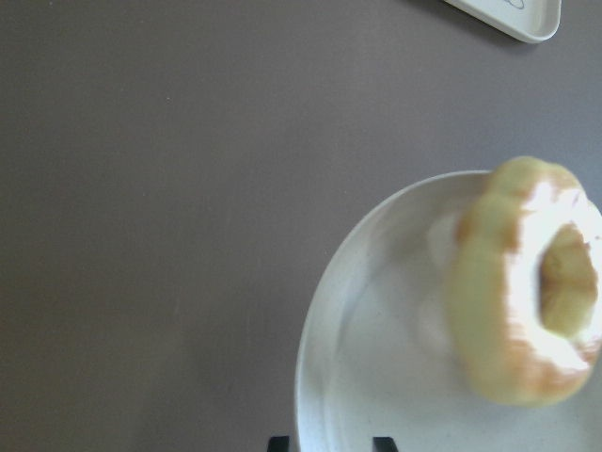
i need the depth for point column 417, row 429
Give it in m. 0.202 m.
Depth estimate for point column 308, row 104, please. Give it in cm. 28.1 cm.
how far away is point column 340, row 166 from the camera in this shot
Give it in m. 0.283 m.
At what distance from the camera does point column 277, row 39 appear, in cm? 28.1 cm.
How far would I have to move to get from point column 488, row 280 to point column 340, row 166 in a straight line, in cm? 13.2 cm.
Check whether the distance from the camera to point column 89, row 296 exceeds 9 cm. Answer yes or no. Yes.
